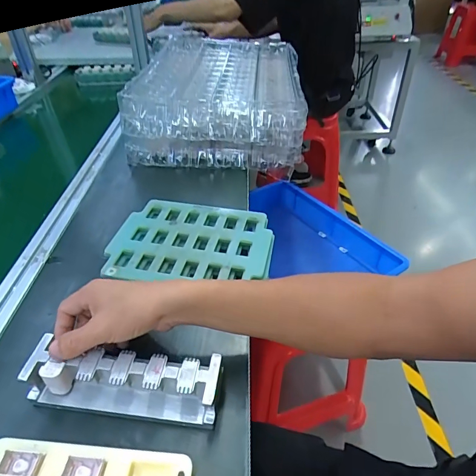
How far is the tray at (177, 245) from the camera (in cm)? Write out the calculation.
Edge pixels: (108, 243), (272, 250)
True size ~ 24.1 cm
Size in the image = sqrt((272 - 108)**2 + (250 - 243)**2) = 164 px
Focal length ~ 370 px
Distance from the camera = focal length * true size / size in the image = 370 * 24.1 / 164 = 54.4 cm
